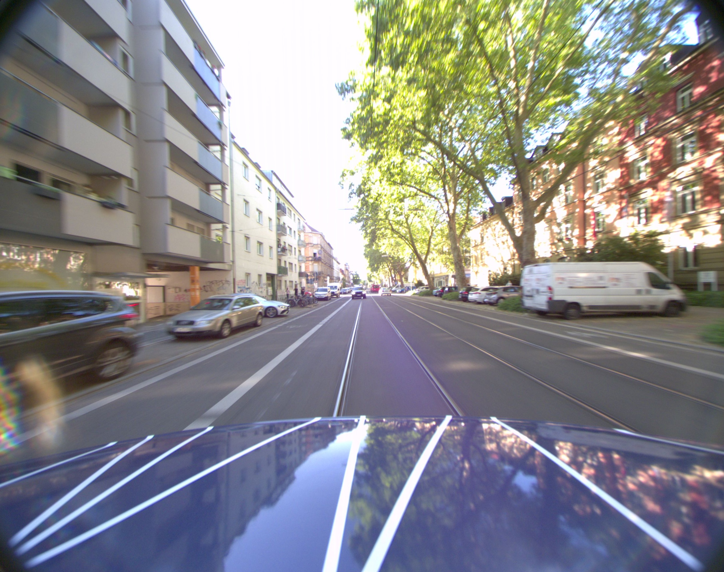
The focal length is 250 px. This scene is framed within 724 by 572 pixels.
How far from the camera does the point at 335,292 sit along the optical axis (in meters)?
42.7

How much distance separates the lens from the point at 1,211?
6.73m

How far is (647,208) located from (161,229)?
34323 mm

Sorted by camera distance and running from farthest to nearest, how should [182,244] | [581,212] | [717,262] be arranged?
1. [581,212]
2. [717,262]
3. [182,244]

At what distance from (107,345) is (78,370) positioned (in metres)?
0.56

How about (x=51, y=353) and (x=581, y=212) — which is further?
(x=581, y=212)

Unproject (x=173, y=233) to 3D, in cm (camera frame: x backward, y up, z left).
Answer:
(-1277, 279, 952)

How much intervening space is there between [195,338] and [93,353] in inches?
139

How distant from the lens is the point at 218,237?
19276mm

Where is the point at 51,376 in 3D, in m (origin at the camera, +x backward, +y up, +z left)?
(-3.83, -1.32, 4.70)

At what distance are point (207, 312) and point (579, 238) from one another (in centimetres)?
3057

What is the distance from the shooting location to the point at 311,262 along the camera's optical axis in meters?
61.7

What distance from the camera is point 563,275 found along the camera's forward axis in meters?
10.6

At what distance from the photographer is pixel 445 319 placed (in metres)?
12.2

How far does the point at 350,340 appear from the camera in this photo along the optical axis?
7.88 m

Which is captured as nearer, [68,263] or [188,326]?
[188,326]

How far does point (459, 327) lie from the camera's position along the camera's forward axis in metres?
9.86

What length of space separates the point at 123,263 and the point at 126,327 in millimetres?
9345

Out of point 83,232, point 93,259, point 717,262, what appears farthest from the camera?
point 717,262

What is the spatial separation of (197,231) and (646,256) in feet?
95.6

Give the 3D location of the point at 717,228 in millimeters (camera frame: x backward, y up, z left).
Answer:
(-14893, 3563, -20737)

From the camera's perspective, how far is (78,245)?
32.3ft
